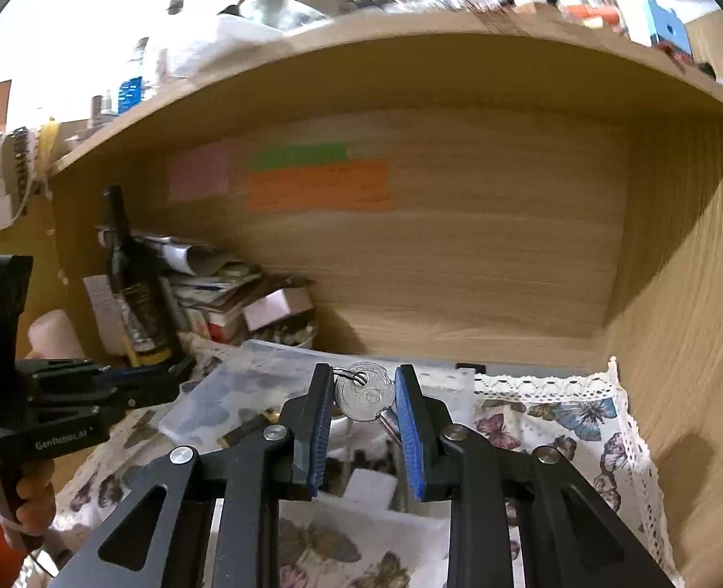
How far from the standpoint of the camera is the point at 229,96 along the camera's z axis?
7.43 inches

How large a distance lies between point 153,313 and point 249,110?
0.271 meters

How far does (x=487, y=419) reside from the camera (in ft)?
0.964

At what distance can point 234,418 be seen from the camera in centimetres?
31.6

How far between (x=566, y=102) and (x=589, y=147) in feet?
0.286

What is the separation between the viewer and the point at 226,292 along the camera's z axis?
14.34 inches

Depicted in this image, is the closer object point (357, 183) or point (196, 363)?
point (357, 183)

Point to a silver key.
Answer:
(365, 397)

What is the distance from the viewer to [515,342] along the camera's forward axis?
0.384 metres

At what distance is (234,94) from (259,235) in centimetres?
25.9

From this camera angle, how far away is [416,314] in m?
0.412

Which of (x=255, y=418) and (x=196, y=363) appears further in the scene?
(x=196, y=363)

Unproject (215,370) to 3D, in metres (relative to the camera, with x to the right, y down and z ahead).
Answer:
(-0.152, 0.079, 0.289)

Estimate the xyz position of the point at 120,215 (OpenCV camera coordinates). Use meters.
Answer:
(-0.301, -0.101, 0.290)

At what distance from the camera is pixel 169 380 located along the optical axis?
168 millimetres

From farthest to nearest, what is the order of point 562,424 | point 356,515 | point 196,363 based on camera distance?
point 196,363 → point 562,424 → point 356,515

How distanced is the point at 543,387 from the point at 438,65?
1.138 feet

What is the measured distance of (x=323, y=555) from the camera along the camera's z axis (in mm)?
174
